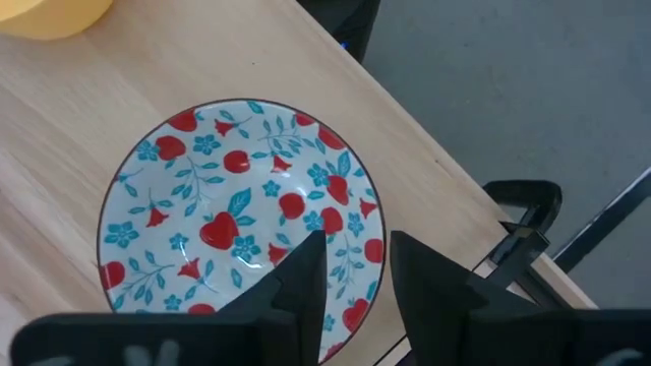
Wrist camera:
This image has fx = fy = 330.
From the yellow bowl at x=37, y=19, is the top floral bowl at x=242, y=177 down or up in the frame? down
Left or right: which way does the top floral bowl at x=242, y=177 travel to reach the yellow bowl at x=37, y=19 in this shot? left
